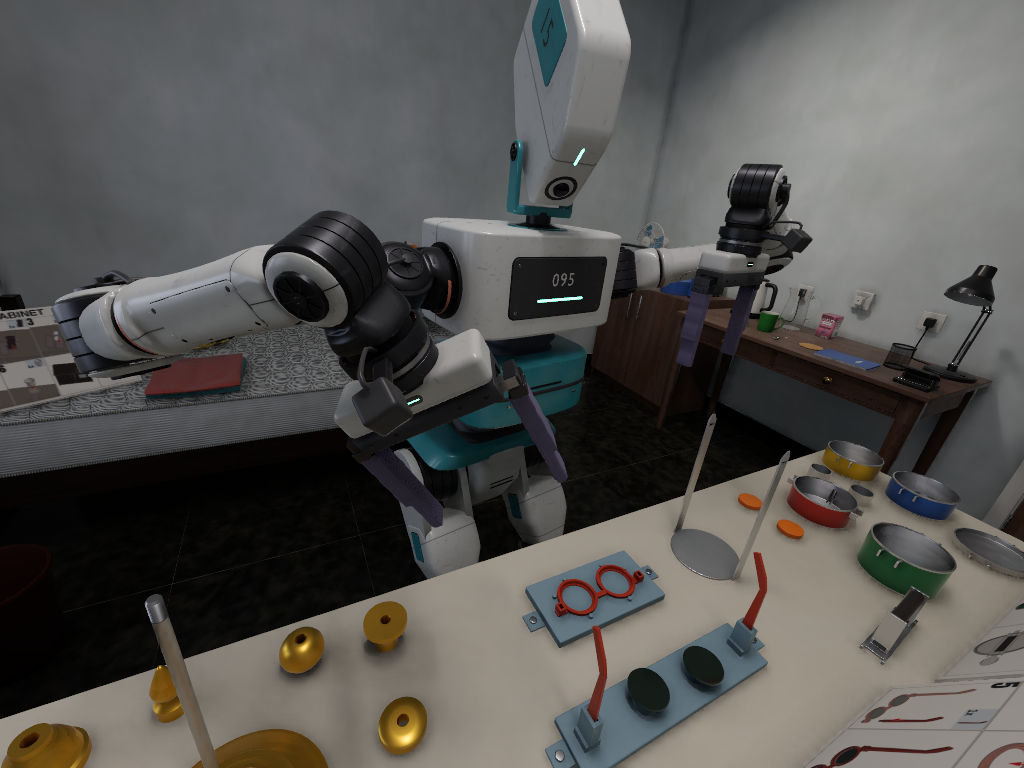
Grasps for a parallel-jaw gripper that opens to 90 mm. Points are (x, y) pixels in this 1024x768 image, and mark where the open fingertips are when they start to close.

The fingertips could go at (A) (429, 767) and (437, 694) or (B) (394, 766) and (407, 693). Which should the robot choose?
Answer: B

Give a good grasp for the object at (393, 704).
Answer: [[365, 736], [436, 719]]

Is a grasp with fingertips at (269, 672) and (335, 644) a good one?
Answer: Yes

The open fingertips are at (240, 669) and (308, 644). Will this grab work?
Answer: No

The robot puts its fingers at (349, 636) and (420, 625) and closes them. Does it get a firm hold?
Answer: Yes

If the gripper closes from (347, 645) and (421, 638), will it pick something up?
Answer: Yes

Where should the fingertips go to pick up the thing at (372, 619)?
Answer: [[355, 643], [415, 630]]

